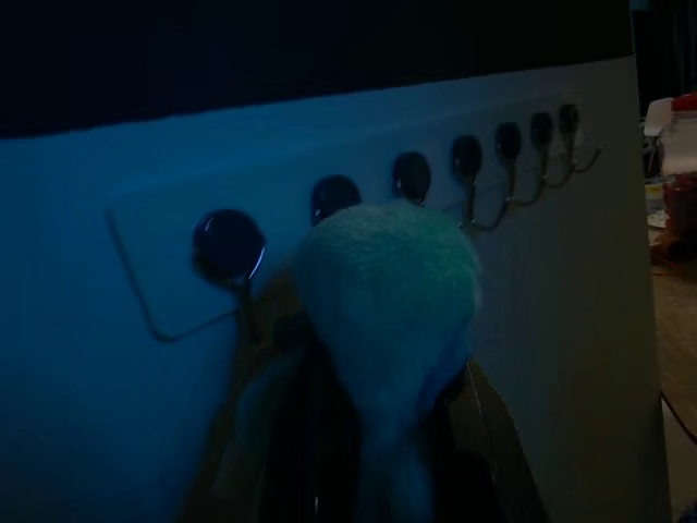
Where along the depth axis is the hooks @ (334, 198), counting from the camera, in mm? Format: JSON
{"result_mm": 136}
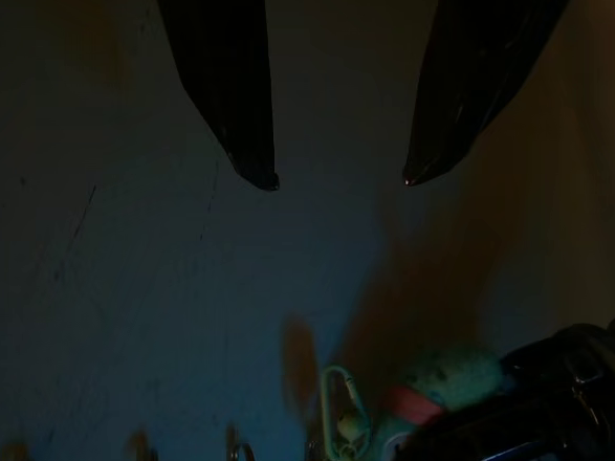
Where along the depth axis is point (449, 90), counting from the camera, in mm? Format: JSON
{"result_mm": 80}
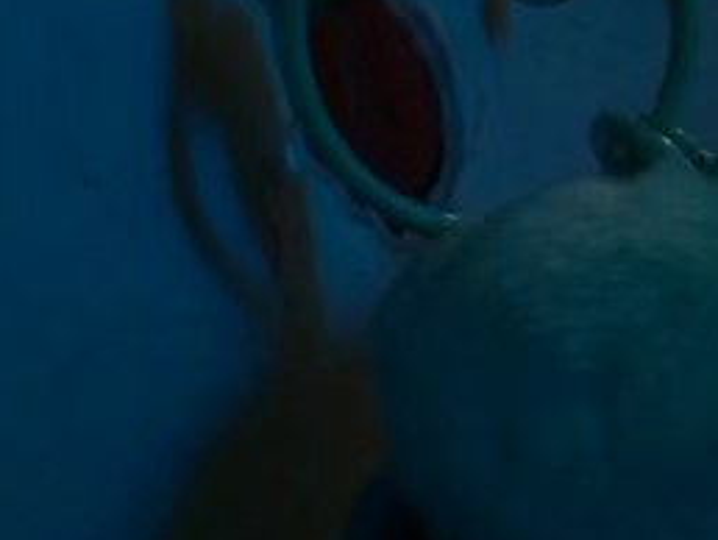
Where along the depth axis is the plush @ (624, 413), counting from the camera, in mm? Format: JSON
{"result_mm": 64}
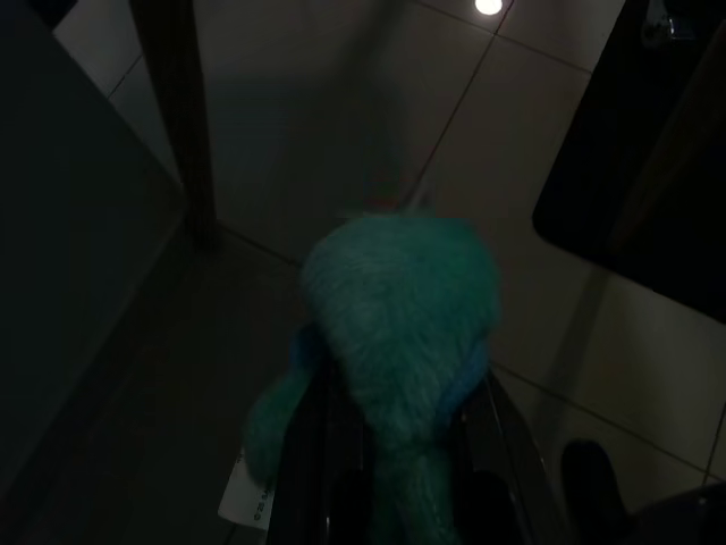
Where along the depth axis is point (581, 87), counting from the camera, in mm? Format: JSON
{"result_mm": 813}
